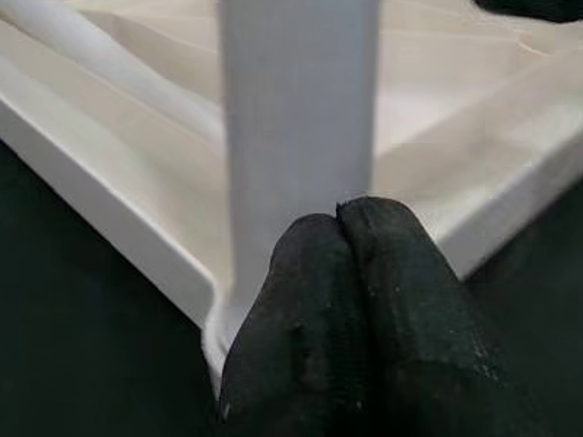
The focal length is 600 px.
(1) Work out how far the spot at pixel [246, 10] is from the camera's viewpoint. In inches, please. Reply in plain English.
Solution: The z-distance from the camera to the spot at pixel [246, 10] is 4.4 in.
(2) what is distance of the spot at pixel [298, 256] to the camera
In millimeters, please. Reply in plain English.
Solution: The distance between the lens and the spot at pixel [298, 256] is 79 mm.
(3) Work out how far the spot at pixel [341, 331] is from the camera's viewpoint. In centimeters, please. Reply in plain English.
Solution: The distance from the camera to the spot at pixel [341, 331] is 6.7 cm.
